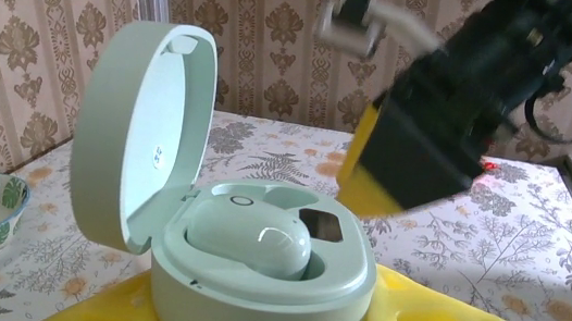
At full length, the half-hidden earbud measures close to 0.021 m.
